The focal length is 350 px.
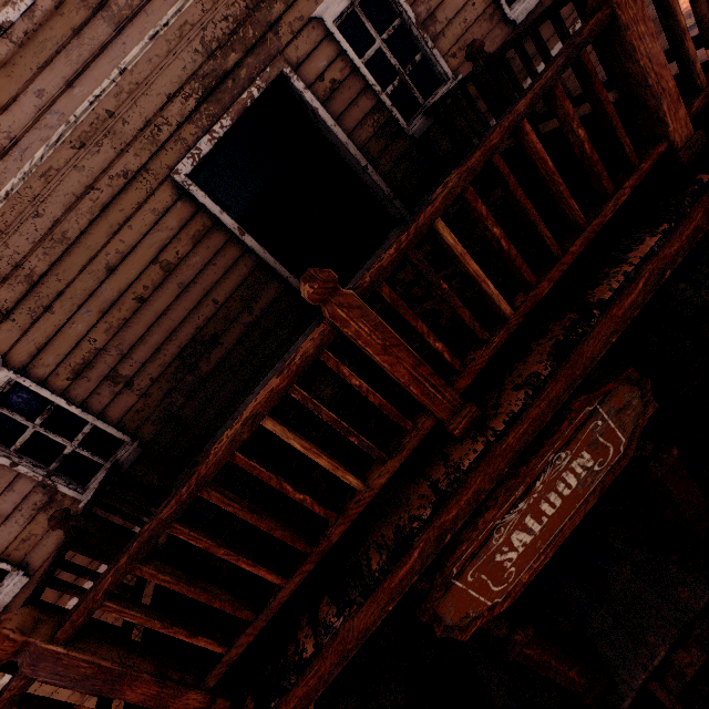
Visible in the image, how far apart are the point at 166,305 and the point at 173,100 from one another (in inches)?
84.2

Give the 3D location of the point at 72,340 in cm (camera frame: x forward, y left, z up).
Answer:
(389, 309, 15)

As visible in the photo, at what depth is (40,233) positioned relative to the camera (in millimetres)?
3592

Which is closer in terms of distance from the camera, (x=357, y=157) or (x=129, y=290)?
(x=129, y=290)

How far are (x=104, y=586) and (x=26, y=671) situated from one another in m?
0.43

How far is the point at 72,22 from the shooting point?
3.32 metres

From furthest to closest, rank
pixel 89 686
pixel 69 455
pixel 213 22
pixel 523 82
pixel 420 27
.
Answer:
pixel 69 455
pixel 523 82
pixel 420 27
pixel 213 22
pixel 89 686

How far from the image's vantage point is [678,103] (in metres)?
1.80

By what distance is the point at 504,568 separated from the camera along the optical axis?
2.01m

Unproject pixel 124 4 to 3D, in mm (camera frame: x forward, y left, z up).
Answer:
(3412, 2213, 3364)

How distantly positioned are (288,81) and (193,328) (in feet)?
9.76

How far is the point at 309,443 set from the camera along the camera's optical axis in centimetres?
166

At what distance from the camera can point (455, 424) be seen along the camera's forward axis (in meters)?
1.79

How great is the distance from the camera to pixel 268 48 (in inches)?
151

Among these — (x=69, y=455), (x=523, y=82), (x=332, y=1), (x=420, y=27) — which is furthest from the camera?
(x=69, y=455)

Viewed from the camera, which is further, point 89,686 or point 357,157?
point 357,157

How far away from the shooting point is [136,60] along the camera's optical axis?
3.54m

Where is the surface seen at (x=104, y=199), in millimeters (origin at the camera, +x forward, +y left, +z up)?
(3697, 2605, 1612)

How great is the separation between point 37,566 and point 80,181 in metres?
4.51

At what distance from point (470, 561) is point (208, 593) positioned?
133 centimetres

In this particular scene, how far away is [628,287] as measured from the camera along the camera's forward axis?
5.93ft

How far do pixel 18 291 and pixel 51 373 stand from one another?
35.6 inches
